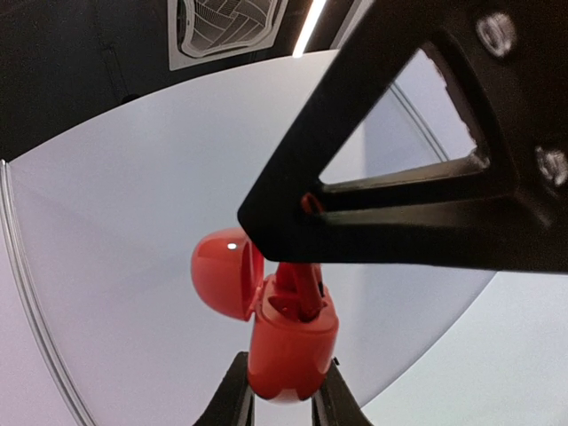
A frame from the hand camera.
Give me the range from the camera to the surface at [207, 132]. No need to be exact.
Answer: 28 in
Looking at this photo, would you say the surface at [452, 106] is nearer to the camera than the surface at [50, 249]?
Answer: No
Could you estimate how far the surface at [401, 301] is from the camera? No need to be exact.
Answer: 27 in
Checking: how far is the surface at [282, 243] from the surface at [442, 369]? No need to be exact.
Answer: 27 in
